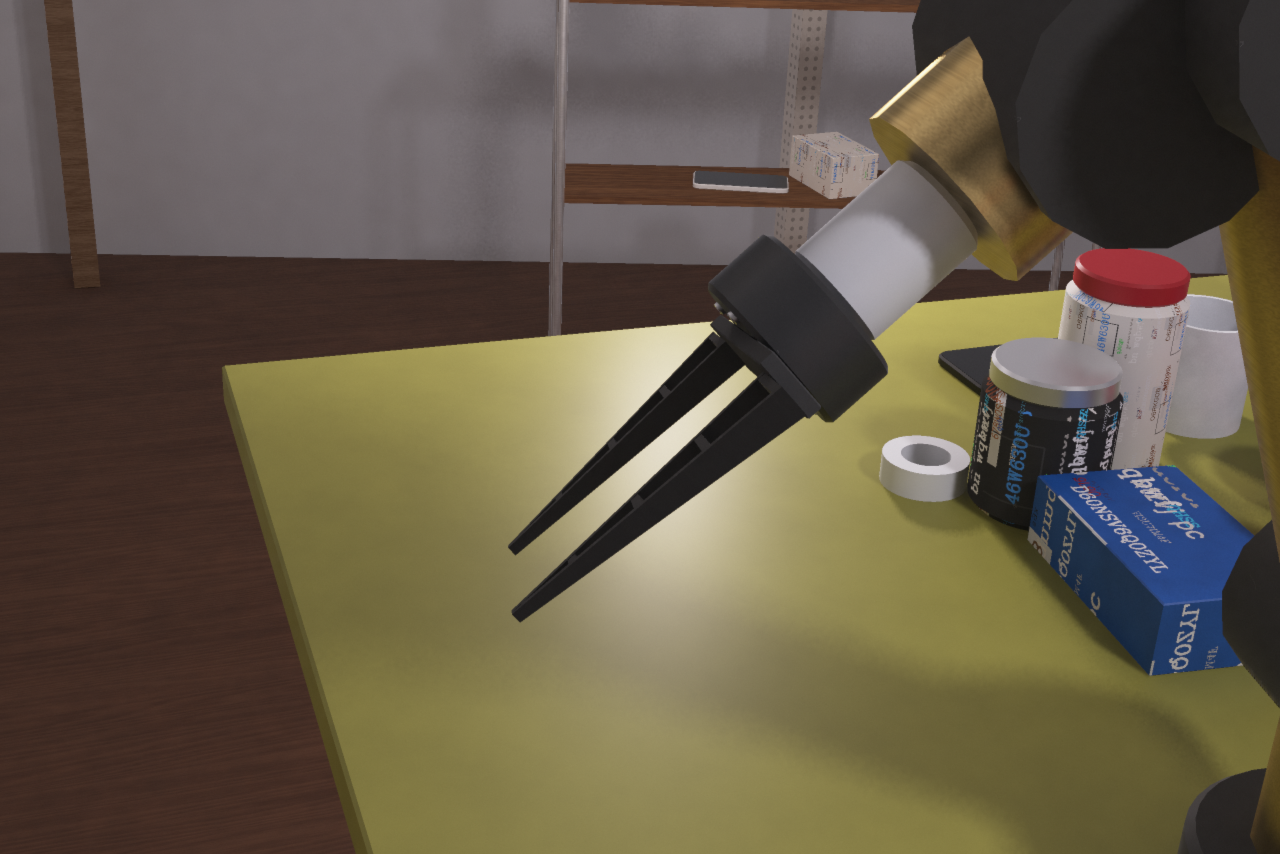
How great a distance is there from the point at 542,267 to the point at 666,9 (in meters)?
0.663

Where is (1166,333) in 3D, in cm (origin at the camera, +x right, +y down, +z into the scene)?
(32.4, -5.8, 105.4)

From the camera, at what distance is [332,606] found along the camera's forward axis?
929mm

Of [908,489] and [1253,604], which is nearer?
[1253,604]

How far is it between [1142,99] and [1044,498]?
1.624ft

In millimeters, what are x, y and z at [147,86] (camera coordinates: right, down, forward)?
(-1103, -763, 3829)

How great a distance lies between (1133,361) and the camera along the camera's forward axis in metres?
1.057

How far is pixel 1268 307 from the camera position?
58.3cm

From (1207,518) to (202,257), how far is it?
3346 millimetres

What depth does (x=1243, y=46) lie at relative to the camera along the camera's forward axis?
497mm

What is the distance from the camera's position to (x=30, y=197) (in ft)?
12.865

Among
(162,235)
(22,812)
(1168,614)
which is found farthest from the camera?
(162,235)

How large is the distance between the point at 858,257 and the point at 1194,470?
633mm

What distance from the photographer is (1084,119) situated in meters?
0.537

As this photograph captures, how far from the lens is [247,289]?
3.831 meters

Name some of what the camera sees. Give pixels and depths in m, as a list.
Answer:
- jar (1041, 422): 1.004 m

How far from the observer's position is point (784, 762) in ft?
2.692

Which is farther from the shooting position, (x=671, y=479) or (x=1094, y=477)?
(x=1094, y=477)
